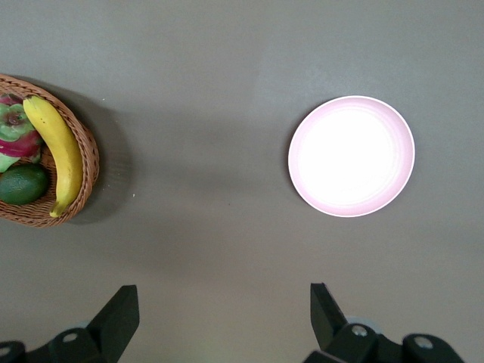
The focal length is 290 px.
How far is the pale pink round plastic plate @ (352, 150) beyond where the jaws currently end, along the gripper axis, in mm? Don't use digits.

Three hundred twenty-three millimetres.

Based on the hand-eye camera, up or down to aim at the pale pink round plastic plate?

Up.

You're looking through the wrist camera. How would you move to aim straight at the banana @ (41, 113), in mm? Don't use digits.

Left by two hundred eighty-two millimetres; up by one hundred thirty millimetres.

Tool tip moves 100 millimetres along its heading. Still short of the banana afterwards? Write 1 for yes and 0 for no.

1

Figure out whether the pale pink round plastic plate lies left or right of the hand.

Right.

